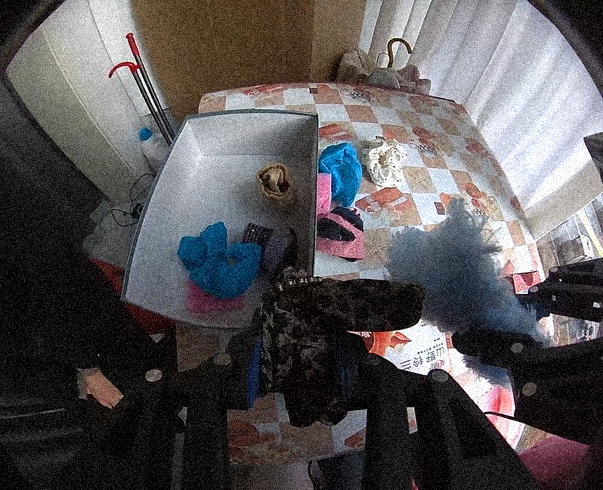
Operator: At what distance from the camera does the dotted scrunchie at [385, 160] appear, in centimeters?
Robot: 36.2
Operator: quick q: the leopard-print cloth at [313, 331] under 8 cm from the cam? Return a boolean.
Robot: False
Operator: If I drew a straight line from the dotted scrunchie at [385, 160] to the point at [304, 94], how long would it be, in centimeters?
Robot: 25.4
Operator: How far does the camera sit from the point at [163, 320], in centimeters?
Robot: 72.7
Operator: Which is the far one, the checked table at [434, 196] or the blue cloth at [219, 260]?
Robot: checked table
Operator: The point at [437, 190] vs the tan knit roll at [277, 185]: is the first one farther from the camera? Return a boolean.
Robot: True
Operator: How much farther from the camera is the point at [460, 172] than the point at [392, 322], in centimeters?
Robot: 29.6
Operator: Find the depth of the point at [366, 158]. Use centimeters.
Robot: 35.5
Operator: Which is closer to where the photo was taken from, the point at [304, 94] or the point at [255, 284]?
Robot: point at [255, 284]
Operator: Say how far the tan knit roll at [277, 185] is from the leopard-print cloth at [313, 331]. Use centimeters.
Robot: 22.8
